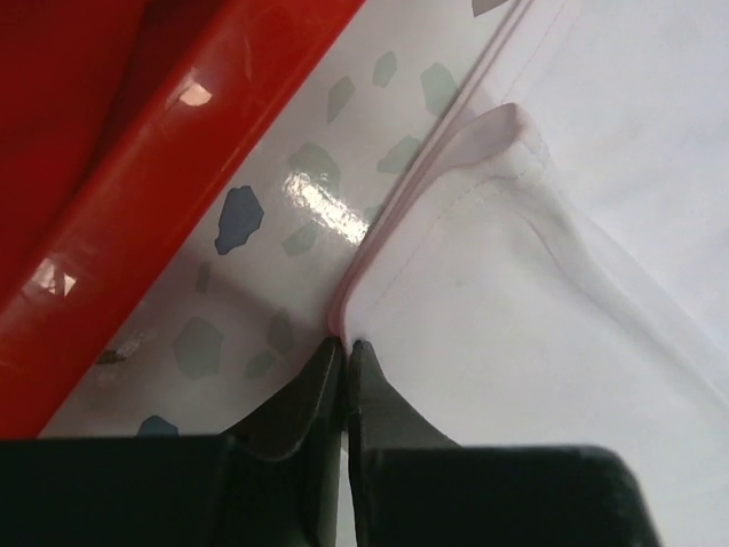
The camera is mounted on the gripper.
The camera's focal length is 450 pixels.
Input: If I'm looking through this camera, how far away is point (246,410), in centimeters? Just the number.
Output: 14.6
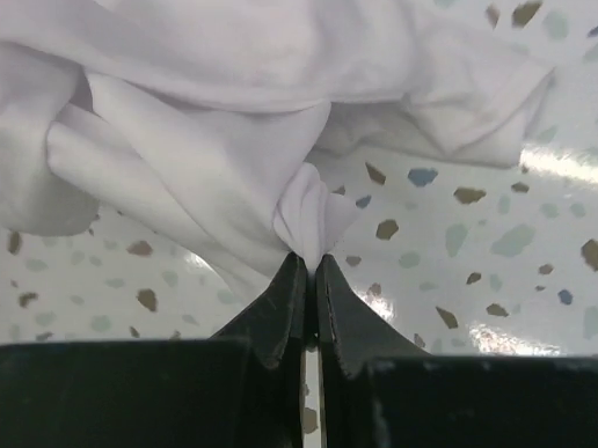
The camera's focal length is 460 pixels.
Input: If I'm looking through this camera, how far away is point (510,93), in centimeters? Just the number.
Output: 26.4
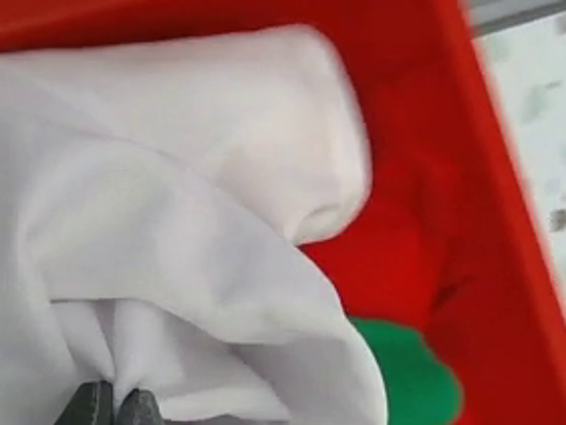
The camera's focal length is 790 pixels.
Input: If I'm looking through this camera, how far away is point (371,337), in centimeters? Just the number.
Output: 30.0
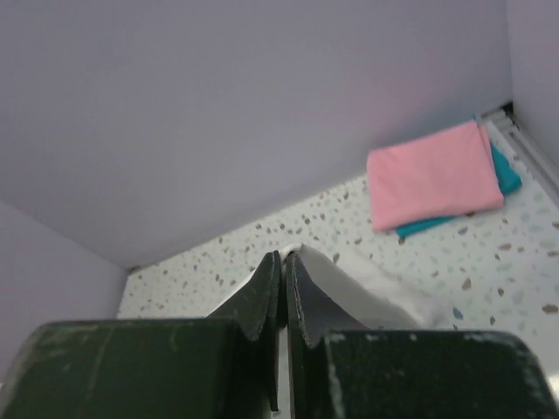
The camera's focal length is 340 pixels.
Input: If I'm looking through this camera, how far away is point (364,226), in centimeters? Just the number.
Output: 74.0
